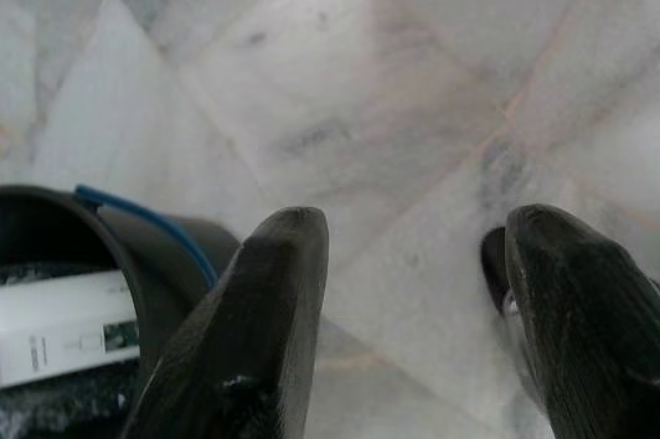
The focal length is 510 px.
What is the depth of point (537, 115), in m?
0.627
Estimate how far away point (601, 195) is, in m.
0.609
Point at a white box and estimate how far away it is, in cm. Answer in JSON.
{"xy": [45, 329], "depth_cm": 53.9}
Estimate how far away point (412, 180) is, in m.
0.657
